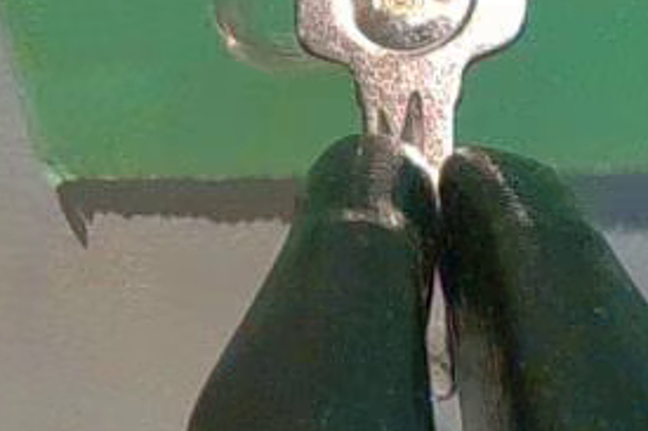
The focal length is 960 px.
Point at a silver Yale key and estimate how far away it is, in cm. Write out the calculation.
Location: (404, 22)
Opposite edges: (302, 45), (505, 45)
Span in the image = 505 - 302 = 203 px
True span ≈ 2.5 cm
Depth = focal length · true span / span in the image = 960 · 2.5 / 203 = 11.8 cm
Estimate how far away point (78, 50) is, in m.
0.177
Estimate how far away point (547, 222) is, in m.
0.079
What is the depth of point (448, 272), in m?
0.094
